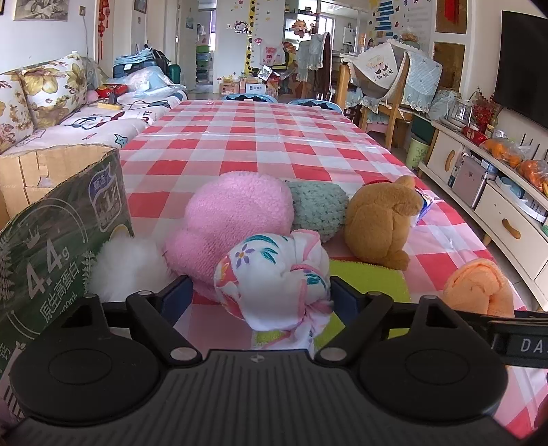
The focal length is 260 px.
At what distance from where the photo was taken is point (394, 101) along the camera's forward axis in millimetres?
1520

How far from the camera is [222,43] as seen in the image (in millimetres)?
3199

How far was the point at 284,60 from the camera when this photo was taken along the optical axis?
11.095ft

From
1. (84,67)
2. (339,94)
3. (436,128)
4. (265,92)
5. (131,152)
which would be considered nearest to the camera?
(131,152)

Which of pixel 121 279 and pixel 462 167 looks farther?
pixel 462 167

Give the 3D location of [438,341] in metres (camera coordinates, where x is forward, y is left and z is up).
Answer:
(0.057, -0.049, -0.035)

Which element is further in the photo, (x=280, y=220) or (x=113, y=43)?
(x=113, y=43)

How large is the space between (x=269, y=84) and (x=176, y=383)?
13.542 feet

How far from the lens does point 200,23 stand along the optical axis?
3568 millimetres

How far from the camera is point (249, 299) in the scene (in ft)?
0.358

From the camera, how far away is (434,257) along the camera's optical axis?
0.784 feet

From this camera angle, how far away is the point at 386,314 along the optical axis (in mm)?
83

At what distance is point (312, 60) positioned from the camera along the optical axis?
1806 millimetres

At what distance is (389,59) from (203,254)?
6.124 ft

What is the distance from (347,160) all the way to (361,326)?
406 mm

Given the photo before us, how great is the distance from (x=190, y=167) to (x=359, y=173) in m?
0.263

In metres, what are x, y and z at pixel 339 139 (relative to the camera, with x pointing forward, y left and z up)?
(0.546, -0.151, 0.187)

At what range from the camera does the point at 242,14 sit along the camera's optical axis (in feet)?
9.629

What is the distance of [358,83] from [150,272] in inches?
86.02

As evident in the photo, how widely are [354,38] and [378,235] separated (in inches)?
231.12

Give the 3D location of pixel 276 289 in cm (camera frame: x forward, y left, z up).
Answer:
(11.0, -0.1, -2.9)

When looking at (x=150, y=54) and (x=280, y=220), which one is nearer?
(x=280, y=220)

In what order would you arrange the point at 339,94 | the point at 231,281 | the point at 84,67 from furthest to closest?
the point at 339,94, the point at 84,67, the point at 231,281
